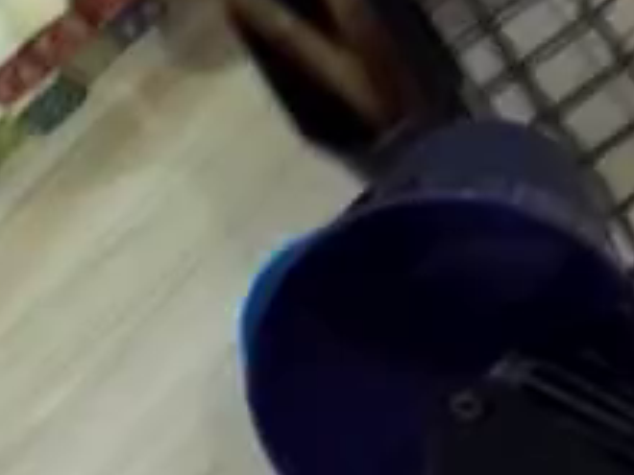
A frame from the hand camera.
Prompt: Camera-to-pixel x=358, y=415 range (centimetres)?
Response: 19.8 centimeters

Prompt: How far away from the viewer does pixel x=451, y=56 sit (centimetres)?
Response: 49.4 centimeters

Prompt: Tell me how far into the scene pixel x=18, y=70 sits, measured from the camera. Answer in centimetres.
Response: 50.6 centimeters

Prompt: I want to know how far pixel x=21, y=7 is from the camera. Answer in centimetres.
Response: 49.9 centimeters

